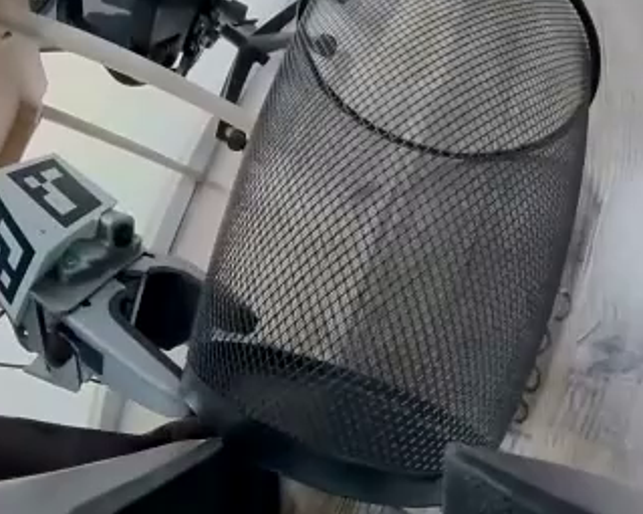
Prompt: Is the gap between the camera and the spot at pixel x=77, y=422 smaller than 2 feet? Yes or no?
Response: no

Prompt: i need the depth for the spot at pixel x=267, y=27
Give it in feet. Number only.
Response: 3.0

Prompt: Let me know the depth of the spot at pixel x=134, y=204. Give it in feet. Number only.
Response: 4.5

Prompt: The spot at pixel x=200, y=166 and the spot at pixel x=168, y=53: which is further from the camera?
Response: spot at pixel x=200, y=166

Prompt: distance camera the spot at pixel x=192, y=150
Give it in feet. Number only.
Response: 4.2

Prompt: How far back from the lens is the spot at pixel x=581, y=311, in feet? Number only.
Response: 0.6

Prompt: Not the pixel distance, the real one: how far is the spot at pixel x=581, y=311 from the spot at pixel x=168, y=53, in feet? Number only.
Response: 3.7

